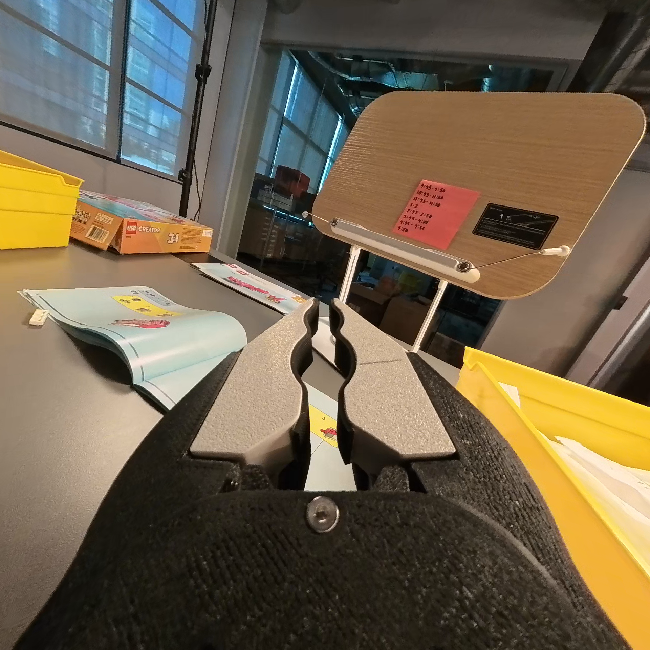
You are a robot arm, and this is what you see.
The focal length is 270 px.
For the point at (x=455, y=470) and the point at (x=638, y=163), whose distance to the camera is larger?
the point at (x=638, y=163)
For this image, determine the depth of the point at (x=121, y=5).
224 cm
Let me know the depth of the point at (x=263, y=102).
319 cm
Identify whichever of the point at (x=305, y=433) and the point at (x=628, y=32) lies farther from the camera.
the point at (x=628, y=32)
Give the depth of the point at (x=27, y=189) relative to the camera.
33 cm
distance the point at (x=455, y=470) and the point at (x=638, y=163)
432 cm
